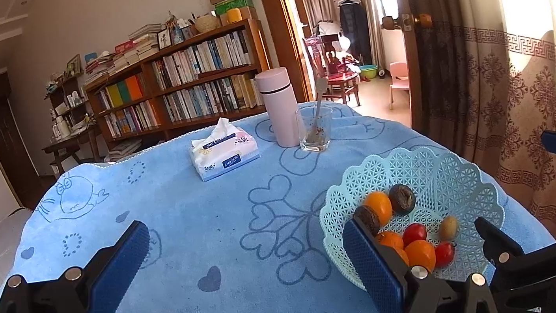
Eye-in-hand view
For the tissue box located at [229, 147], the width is 12.5 cm.
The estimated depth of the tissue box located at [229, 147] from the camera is 47.3 cm.
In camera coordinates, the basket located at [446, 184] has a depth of 23.1 cm.
